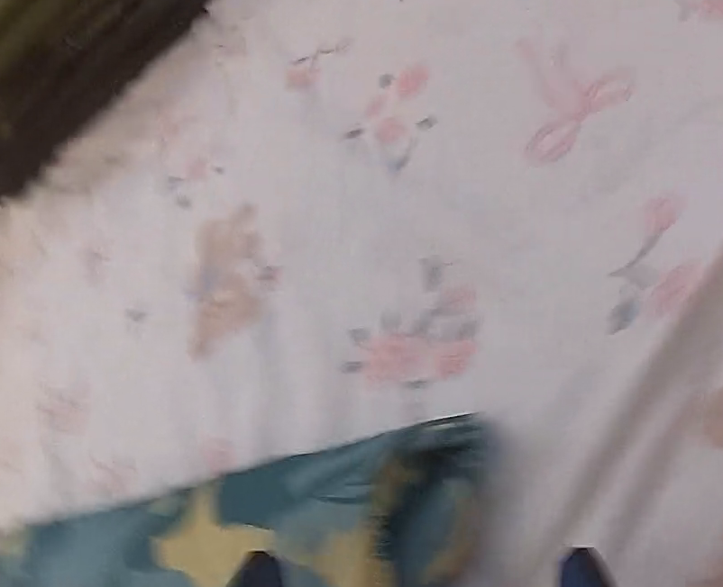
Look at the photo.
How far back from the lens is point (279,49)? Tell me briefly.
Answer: Looks like 33.3 cm.
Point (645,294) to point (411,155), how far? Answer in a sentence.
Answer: That's roughly 11.6 cm.
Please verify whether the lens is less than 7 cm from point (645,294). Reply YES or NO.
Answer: NO
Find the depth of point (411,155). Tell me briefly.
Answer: Estimated at 23.3 cm.
